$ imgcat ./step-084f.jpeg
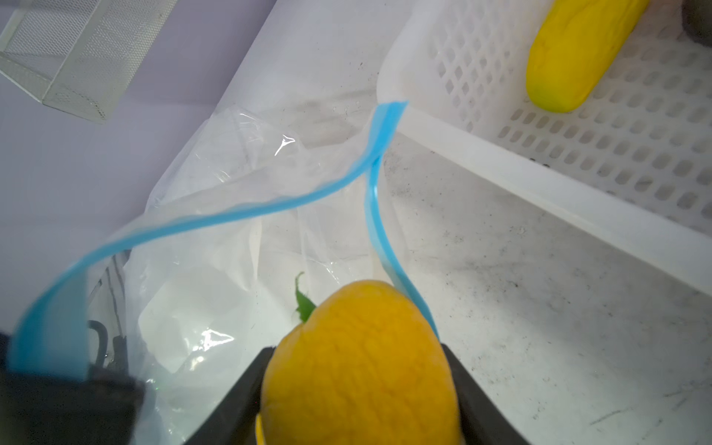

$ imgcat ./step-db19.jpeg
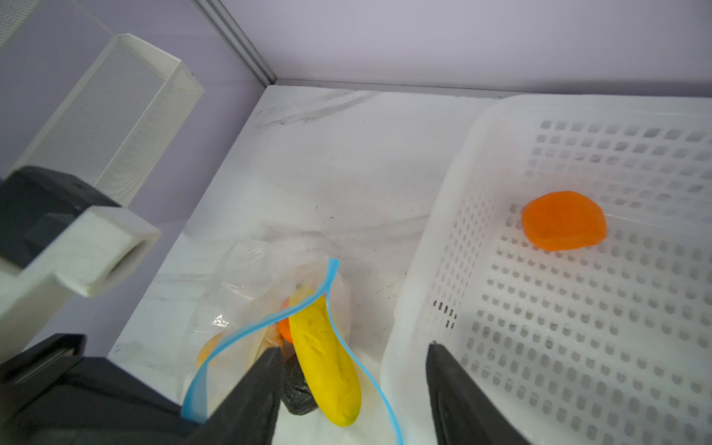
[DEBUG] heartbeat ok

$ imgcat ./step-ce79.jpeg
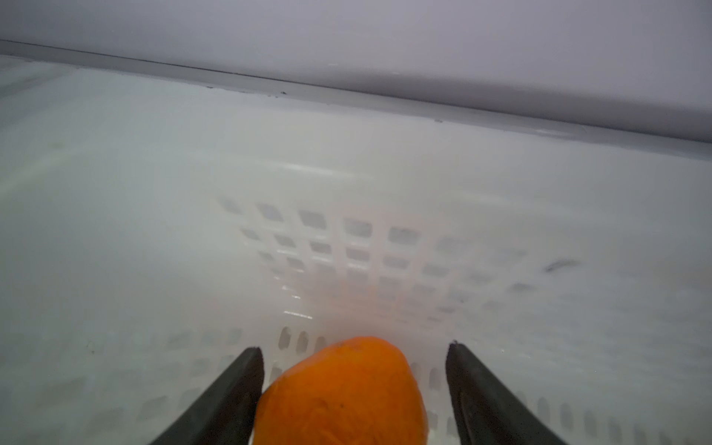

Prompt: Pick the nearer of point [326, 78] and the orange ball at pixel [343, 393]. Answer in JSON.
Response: {"answer": "orange ball at pixel [343, 393]"}

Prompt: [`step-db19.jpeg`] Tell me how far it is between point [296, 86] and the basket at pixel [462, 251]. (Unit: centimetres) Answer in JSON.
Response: {"answer_cm": 47.6}

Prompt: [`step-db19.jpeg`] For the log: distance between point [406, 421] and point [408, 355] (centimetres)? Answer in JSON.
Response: {"answer_cm": 3.7}

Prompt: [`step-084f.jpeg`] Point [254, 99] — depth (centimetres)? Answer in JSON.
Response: {"answer_cm": 41.9}

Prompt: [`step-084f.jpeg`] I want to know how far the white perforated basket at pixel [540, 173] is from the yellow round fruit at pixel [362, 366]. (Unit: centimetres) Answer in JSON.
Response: {"answer_cm": 9.0}

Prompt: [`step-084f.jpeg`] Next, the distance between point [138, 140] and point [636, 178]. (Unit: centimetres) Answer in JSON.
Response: {"answer_cm": 66.3}

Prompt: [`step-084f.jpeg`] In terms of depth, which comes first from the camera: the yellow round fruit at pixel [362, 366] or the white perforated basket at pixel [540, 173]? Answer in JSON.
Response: {"answer": "yellow round fruit"}

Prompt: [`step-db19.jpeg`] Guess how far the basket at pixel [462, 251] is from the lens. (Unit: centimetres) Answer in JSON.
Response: {"answer_cm": 23.3}

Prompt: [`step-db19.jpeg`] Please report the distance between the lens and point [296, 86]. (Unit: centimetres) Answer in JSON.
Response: {"answer_cm": 53.9}

